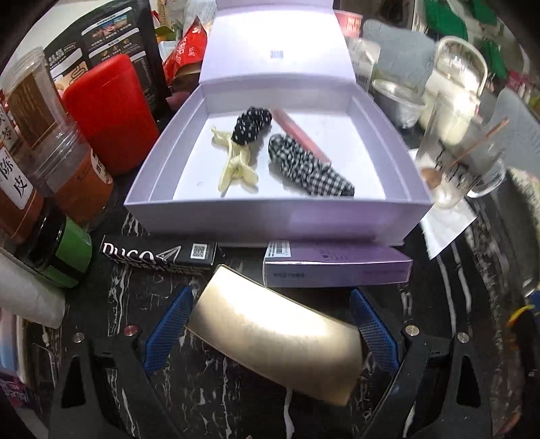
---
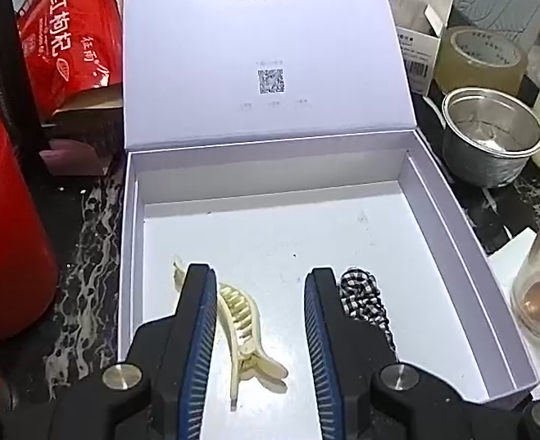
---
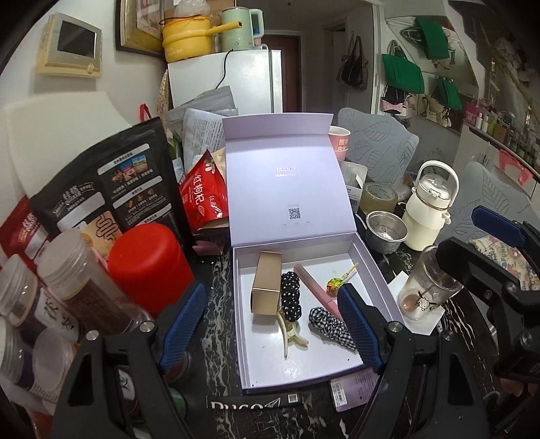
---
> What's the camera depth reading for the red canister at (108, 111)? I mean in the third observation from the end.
about 150mm
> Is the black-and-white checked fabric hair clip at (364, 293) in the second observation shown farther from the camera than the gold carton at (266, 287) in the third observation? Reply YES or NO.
YES
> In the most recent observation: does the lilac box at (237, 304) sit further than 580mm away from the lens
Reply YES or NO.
NO
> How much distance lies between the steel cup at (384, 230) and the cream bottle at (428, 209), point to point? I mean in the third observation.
about 120mm
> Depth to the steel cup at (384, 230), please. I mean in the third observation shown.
about 413mm
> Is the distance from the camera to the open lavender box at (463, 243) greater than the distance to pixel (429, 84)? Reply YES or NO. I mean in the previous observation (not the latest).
NO
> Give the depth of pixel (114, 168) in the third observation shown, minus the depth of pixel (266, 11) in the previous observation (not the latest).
-153mm
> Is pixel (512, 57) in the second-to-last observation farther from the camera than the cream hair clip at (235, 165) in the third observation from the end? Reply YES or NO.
YES
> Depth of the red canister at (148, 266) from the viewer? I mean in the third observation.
about 193mm
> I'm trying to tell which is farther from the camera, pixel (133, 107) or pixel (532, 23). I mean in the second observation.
pixel (532, 23)
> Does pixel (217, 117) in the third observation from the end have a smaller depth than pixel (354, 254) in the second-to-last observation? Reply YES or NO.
YES
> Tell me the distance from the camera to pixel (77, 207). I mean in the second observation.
about 391mm
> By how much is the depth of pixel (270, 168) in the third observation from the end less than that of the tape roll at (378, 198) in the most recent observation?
244mm
